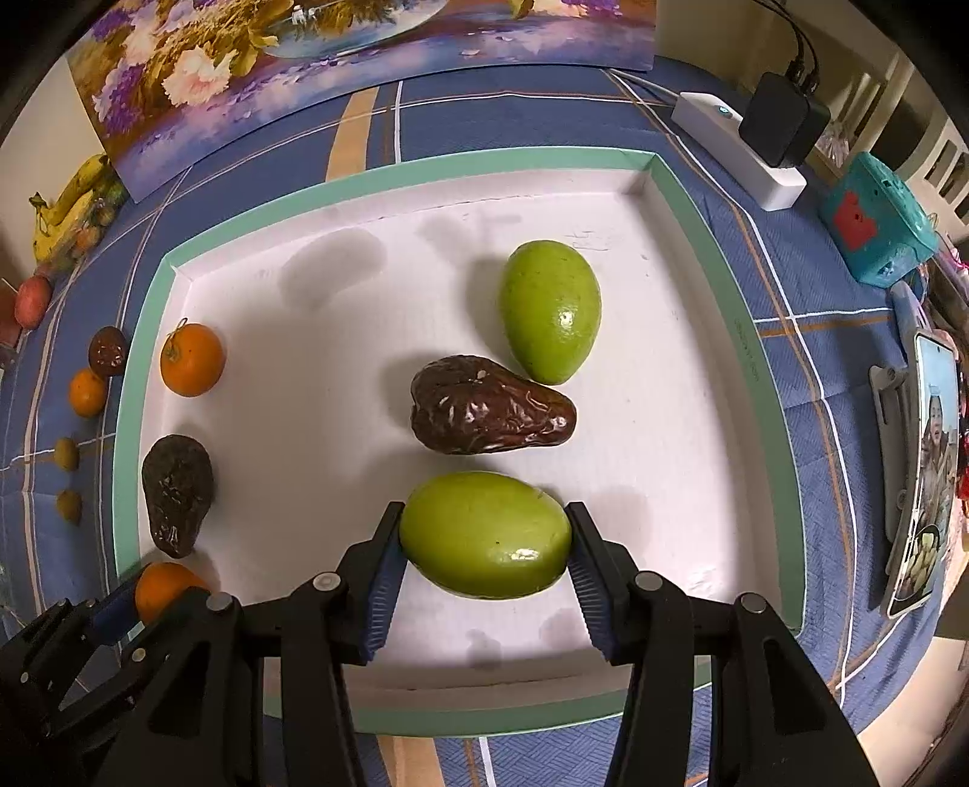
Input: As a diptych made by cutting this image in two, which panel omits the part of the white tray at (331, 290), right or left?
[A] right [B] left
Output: A
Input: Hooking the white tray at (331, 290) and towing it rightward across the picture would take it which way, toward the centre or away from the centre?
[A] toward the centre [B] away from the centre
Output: A
